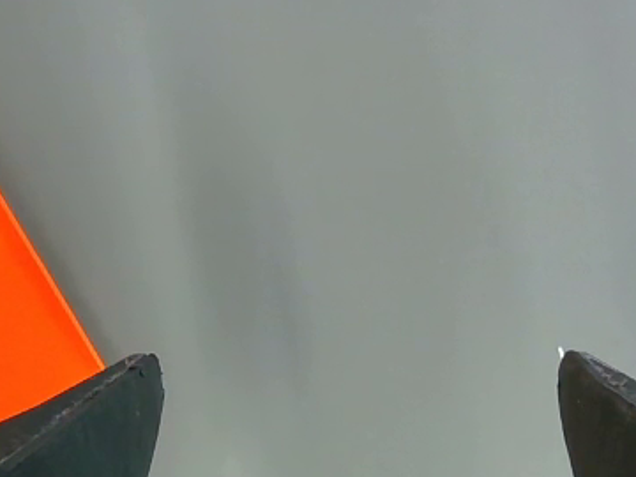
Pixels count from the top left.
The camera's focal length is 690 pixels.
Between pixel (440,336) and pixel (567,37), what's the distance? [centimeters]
roughly 19 cm
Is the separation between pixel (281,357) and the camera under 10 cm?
No.
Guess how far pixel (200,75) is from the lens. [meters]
I'd say 0.32 m.
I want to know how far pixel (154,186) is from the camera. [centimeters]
Somewhere near 31 cm.
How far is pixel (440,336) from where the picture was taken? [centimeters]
Roughly 35 cm.
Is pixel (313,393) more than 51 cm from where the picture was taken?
No.
